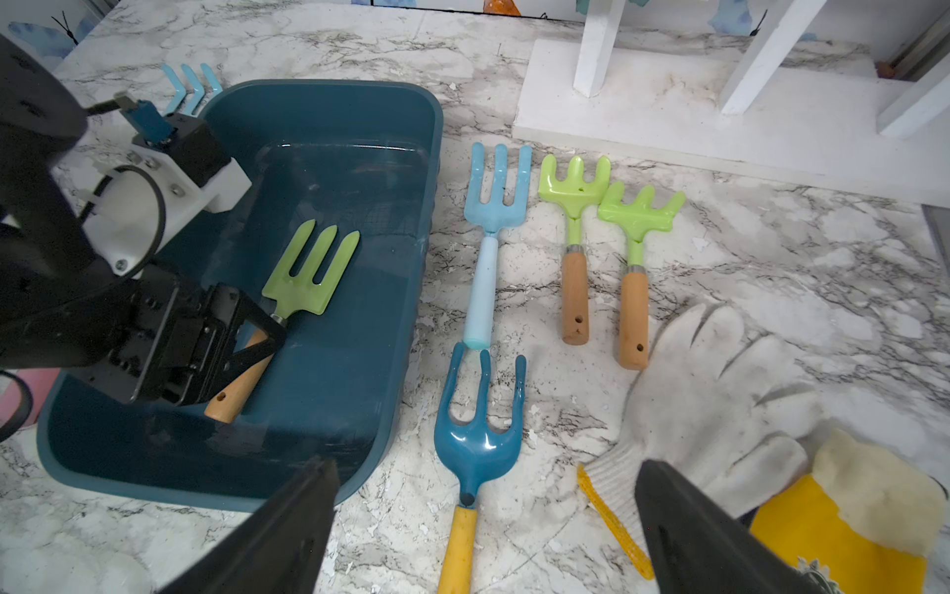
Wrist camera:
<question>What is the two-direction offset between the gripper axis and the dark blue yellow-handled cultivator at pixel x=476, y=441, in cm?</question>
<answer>left: 0.2 cm; down: 12.8 cm</answer>
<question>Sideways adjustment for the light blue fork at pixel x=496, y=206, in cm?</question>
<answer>right: 1.7 cm</answer>
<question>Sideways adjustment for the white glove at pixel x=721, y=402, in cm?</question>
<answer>right: 19.3 cm</answer>
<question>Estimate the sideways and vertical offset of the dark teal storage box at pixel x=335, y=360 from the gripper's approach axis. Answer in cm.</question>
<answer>left: 12.9 cm; down: 9.4 cm</answer>
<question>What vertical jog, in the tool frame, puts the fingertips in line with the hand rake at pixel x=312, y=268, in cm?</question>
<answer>down: 3.8 cm</answer>
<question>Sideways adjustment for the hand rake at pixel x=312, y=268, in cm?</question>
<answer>left: 16.5 cm</answer>
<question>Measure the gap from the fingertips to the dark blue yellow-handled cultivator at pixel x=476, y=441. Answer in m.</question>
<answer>around 0.180 m</answer>
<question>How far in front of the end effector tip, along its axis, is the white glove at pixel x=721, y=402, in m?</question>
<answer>around 0.141 m</answer>
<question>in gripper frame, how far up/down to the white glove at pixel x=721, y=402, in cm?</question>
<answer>down: 10.3 cm</answer>
